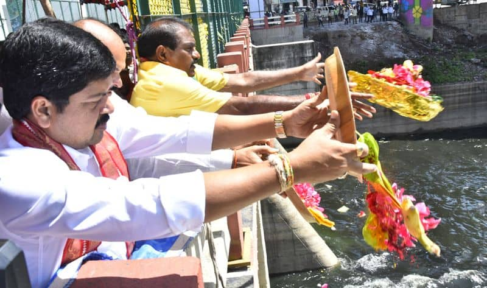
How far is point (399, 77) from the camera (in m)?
2.373
